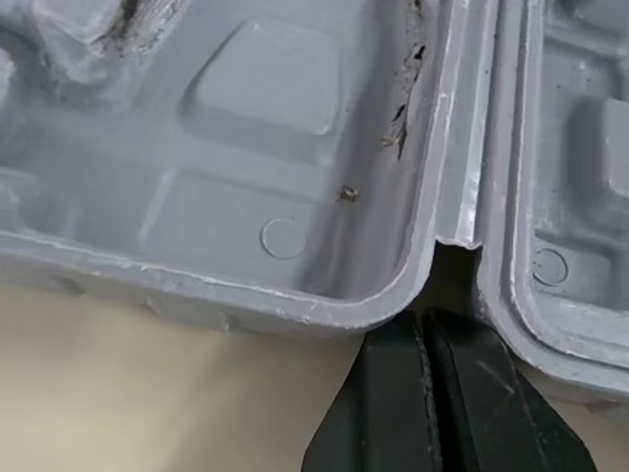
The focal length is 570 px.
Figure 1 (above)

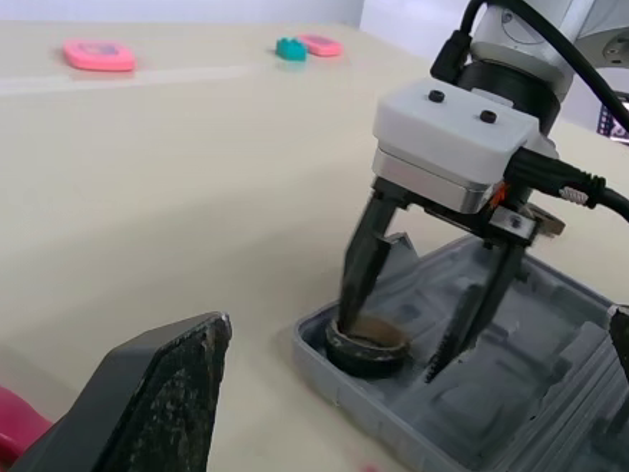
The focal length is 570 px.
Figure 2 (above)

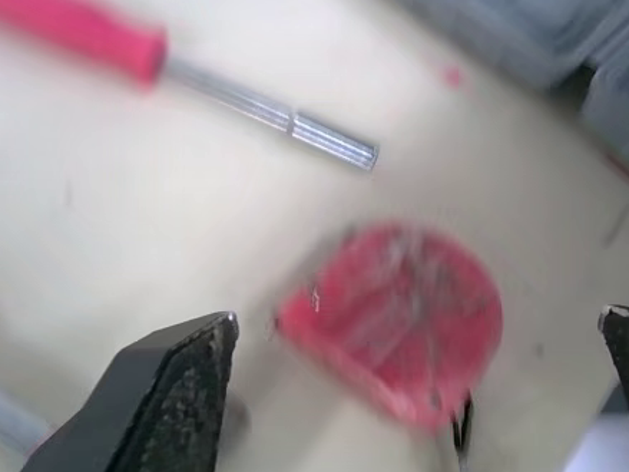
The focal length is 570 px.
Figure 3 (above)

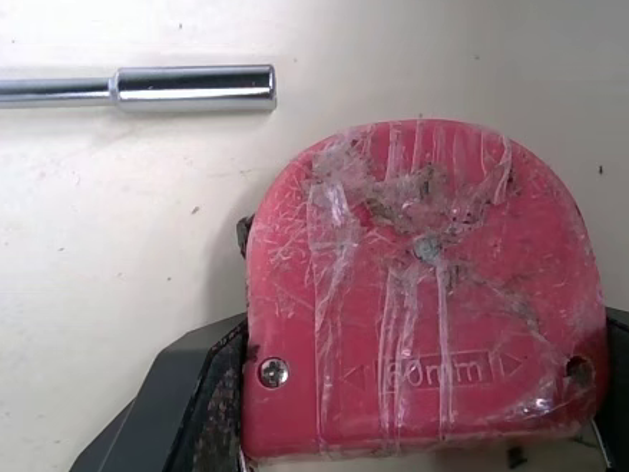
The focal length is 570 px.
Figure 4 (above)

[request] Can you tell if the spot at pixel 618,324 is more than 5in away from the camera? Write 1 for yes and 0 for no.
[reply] 0
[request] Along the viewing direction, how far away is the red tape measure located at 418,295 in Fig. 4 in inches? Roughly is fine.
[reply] 3
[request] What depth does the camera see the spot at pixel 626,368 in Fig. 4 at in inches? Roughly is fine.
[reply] 3
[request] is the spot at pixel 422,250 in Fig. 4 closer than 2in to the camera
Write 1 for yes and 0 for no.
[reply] 0
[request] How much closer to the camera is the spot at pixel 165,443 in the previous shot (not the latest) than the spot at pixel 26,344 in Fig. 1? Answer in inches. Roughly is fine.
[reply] 1
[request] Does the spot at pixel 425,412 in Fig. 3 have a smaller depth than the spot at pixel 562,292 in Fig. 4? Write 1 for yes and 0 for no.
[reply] 0
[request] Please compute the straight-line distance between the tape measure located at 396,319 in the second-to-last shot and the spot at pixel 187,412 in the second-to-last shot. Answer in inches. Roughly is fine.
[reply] 4
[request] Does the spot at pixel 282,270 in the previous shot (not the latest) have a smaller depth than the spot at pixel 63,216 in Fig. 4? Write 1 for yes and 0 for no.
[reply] 0
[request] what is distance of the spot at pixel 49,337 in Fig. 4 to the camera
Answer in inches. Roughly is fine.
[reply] 4
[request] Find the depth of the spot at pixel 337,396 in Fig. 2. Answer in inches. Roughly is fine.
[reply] 9
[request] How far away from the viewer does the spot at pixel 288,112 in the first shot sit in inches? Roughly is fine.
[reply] 4
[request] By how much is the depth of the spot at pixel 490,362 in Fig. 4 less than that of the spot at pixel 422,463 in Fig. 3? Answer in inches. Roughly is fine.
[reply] 3
